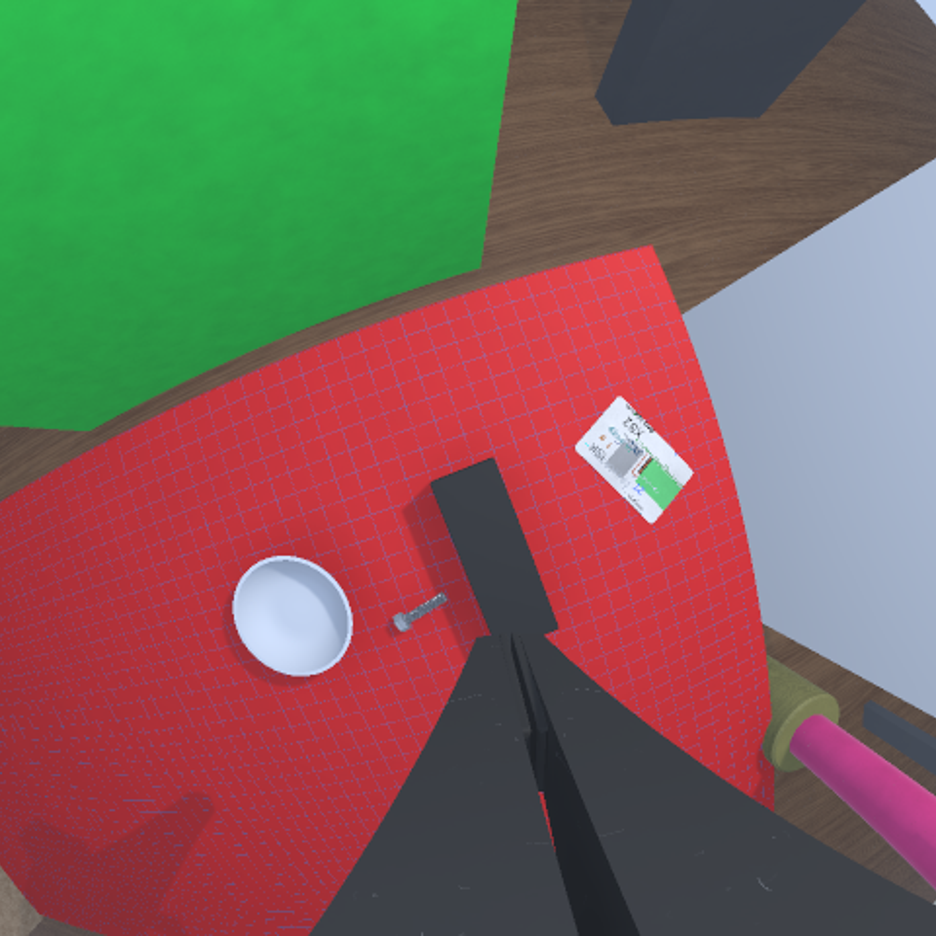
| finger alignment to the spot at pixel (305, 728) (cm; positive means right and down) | (-14, 19) |
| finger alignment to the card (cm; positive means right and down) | (12, -3) |
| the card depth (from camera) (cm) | 34 |
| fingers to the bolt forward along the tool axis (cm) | 23 |
